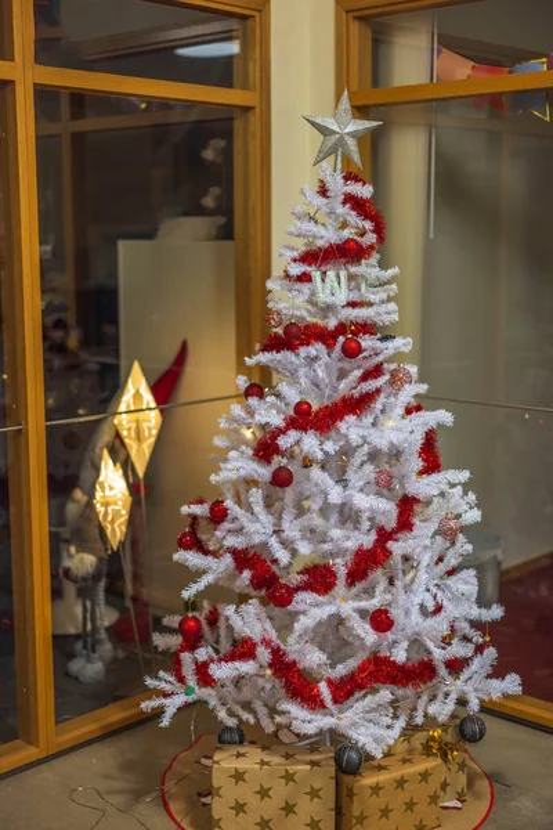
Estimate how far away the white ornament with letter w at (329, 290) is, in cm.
348.2
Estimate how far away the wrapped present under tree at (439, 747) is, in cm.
357.0
